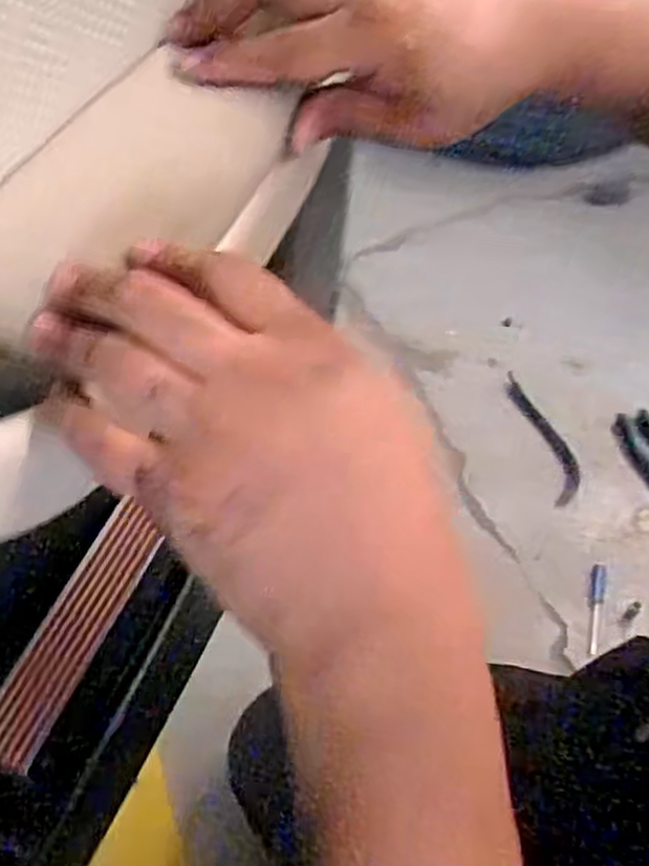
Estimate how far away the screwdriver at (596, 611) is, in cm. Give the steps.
Edges: (599, 563), (593, 657)
Actual size across the line of sight ~ 12.1 cm
Apparent size = sqrt((599 - 593)**2 + (657 - 563)**2) = 94 px
Focal length ~ 840 px
Depth = focal length * actual size / apparent size = 840 * 12.1 / 94 = 108.1 cm
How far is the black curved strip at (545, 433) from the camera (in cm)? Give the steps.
Edges: (510, 372), (568, 503)
Actual size across the line of sight ~ 21.9 cm
Apparent size = sqrt((568 - 510)**2 + (503 - 372)**2) = 143 px
Depth = focal length * actual size / apparent size = 840 * 21.9 / 143 = 128.6 cm
